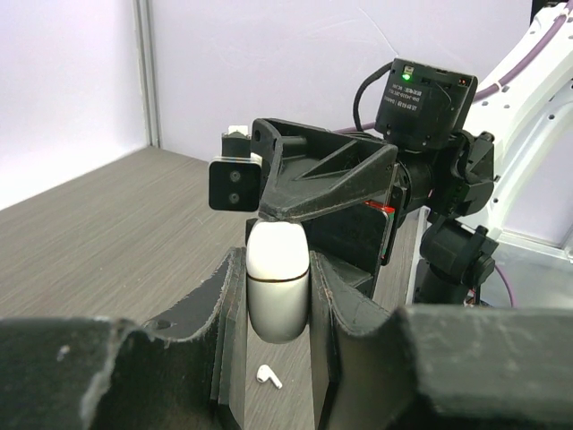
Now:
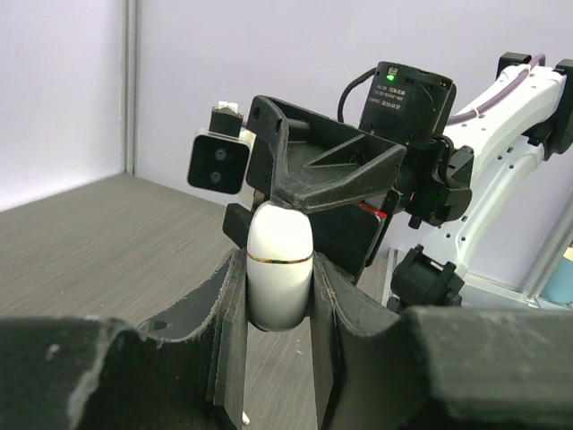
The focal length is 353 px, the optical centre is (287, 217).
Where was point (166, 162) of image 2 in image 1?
[189, 133]
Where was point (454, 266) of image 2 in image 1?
[486, 230]
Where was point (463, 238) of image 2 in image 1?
[495, 200]
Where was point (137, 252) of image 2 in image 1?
[167, 225]
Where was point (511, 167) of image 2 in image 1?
[552, 117]
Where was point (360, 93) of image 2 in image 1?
[384, 45]
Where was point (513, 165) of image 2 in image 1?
[554, 115]
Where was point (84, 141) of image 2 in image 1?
[108, 117]
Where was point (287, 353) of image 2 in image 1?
hidden
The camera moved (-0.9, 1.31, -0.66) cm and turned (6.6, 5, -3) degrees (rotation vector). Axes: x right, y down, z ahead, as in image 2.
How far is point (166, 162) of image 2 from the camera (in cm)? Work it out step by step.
In image 1: (189, 133)
Lens distortion: small
Corrected for the turn = (189, 133) rotated by (-6.6, -5, 3) degrees = (161, 167)
Disparity in x = 161 - 166 = -5 px, too small to triangulate
Depth ≈ 92.0 cm
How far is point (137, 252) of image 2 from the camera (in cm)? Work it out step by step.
In image 1: (167, 225)
Lens distortion: small
Corrected for the turn = (167, 225) rotated by (-6.6, -5, 3) degrees = (129, 260)
Disparity in x = 129 - 137 = -8 px, too small to triangulate
Depth ≈ 61.3 cm
